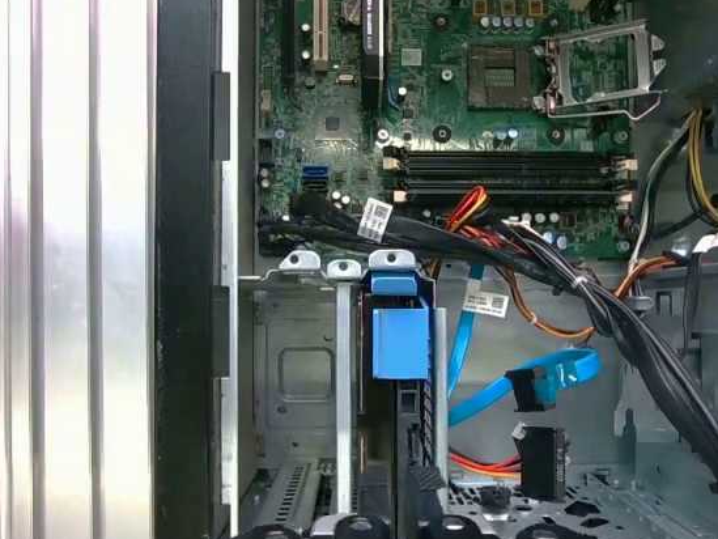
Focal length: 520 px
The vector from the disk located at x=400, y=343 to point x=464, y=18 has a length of 10 inches.
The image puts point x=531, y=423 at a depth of 14 inches.
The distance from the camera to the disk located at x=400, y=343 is 8 inches.
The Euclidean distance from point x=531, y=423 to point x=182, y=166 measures 11 inches.
